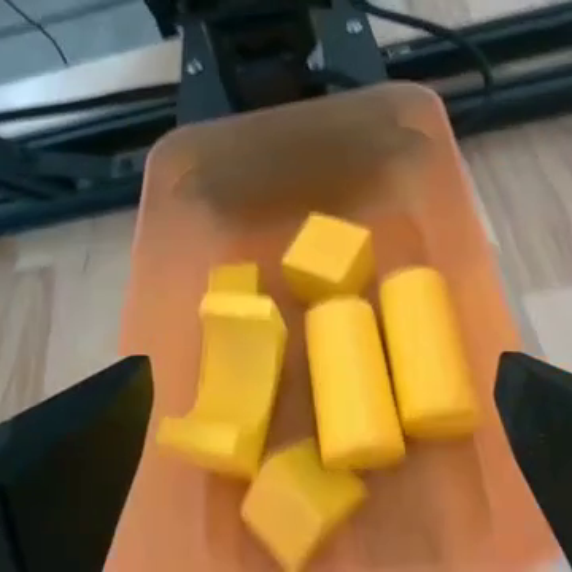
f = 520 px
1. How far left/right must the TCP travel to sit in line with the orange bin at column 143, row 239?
For the orange bin at column 143, row 239: 6.7 cm to the left.
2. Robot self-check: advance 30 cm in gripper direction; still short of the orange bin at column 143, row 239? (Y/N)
N.
